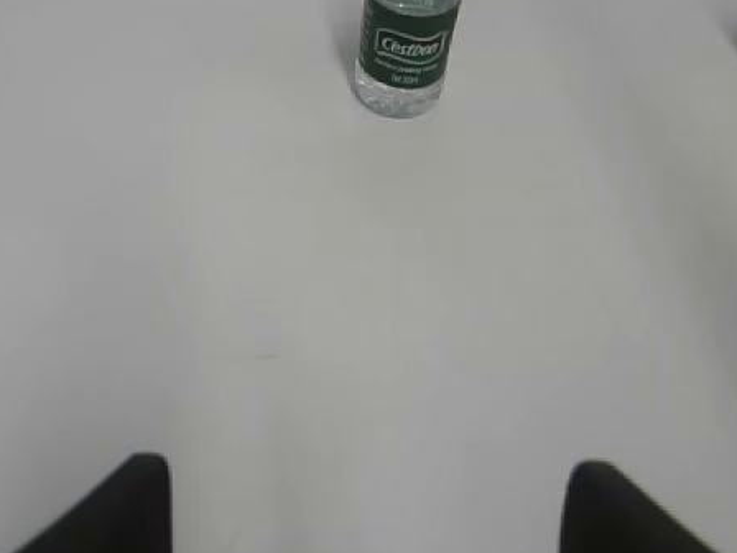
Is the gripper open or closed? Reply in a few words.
It is open
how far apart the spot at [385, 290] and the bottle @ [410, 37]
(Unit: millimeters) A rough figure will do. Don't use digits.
One hundred fifty-three millimetres
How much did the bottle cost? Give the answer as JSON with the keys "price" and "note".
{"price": null, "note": "The photo can't tell what it cost"}
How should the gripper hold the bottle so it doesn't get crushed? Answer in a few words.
Gently, around its sides
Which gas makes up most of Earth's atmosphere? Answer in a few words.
Nitrogen
